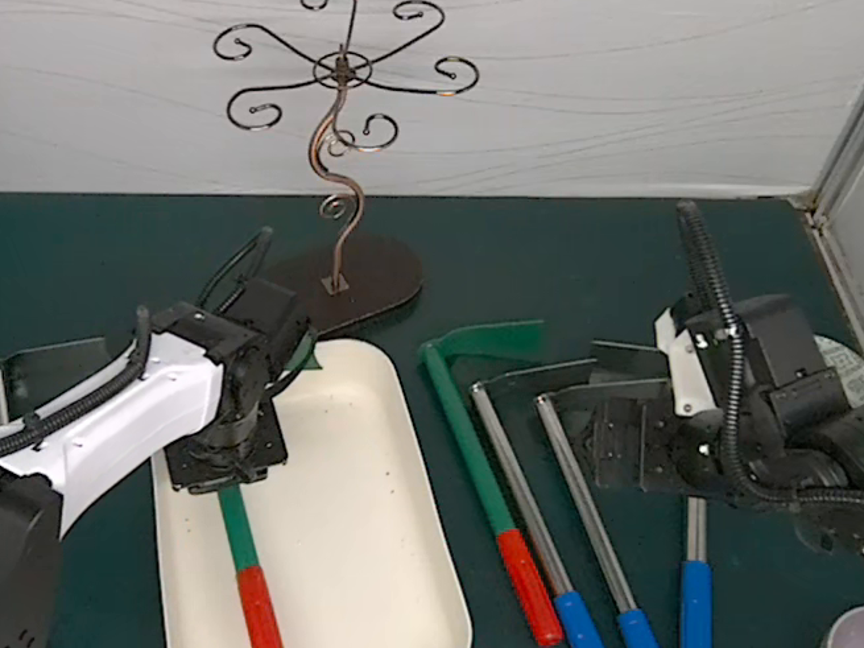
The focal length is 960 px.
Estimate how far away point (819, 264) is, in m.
1.193
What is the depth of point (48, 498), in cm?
49.5
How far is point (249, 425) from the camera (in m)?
0.765
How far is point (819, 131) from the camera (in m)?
1.197
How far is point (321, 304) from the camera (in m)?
1.133
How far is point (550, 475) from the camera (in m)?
0.991
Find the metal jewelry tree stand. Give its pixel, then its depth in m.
(339, 66), 0.909 m
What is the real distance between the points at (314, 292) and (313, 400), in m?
0.150
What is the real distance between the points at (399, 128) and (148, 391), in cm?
35.6
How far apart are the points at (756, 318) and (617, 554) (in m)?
0.413
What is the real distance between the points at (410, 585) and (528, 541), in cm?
12.2
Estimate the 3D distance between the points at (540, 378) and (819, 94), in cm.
50.0
